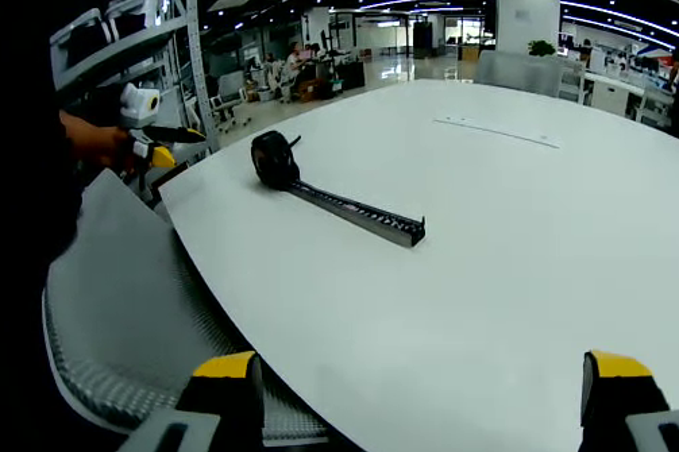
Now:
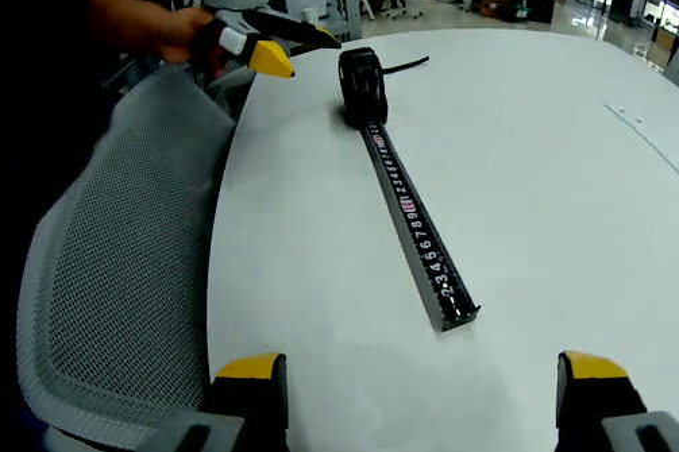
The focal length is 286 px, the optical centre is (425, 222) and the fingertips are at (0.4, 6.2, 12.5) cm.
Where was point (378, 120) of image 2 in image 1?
[296, 179]
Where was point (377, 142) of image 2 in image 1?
[306, 190]
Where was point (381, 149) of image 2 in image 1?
[310, 193]
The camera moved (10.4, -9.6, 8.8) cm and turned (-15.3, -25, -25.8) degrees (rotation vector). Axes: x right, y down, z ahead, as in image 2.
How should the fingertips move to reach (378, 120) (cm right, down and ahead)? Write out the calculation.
In image 1: (296, 179)
Lens distortion: too large to triangulate
Estimated depth ≈ 31.6 cm
Right of the camera ≈ -5.4 cm
Down from the camera ≈ -12.0 cm
From the fingertips = (right, down, depth) - fingertips = (-5.4, -12.0, 31.6) - (0.4, 6.2, 12.5) = (-5.8, -18.2, 19.1) cm
Is that point where the fingertips would close? no
